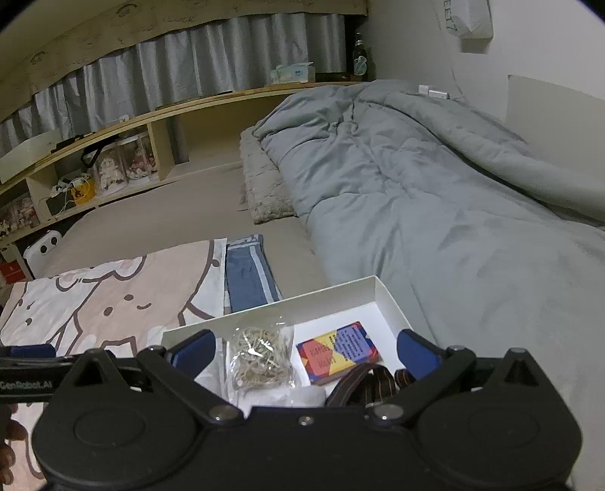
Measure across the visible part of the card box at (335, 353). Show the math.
Actual size ≈ 8.6 cm
Opposite edges: (303, 367), (369, 339)
Size in pixels = √((369 - 303)² + (367 - 339)²) = 72 px
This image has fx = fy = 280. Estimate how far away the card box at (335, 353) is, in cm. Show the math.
Distance from the camera = focal length × actual size / size in pixels = 280 × 8.6 / 72 = 33.4 cm
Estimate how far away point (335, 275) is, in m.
0.450
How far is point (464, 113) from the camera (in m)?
0.578
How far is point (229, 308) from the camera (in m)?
0.439
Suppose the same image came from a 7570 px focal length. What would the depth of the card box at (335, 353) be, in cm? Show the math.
Distance from the camera = focal length × actual size / size in pixels = 7570 × 8.6 / 72 = 904.2 cm
